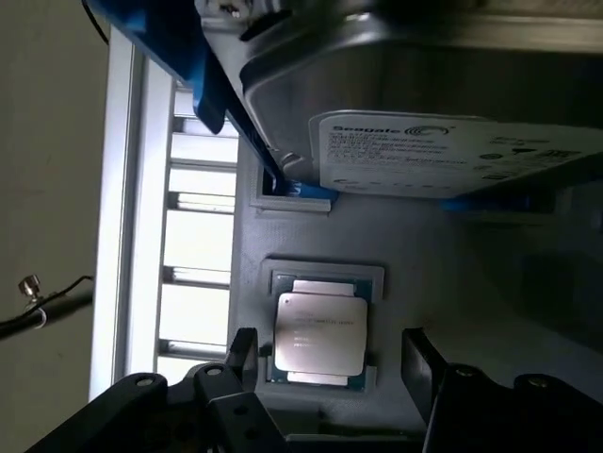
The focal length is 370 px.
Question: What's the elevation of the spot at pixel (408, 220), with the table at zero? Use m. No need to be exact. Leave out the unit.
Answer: 0.00

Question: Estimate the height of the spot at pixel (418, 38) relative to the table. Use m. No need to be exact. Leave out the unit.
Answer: 0.14

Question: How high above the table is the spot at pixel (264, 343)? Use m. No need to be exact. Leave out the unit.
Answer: 0.00

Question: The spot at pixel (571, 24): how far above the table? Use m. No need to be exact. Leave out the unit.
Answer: 0.14

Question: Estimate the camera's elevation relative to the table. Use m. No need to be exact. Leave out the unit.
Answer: 0.18

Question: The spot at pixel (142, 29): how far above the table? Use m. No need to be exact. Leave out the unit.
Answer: 0.14

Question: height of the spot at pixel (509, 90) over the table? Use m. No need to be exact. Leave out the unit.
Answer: 0.13

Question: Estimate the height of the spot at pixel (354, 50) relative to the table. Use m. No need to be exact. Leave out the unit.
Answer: 0.14

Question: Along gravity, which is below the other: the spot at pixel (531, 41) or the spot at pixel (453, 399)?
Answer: spot at pixel (453, 399)

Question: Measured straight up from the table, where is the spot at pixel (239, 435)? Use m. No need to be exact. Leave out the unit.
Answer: 0.11

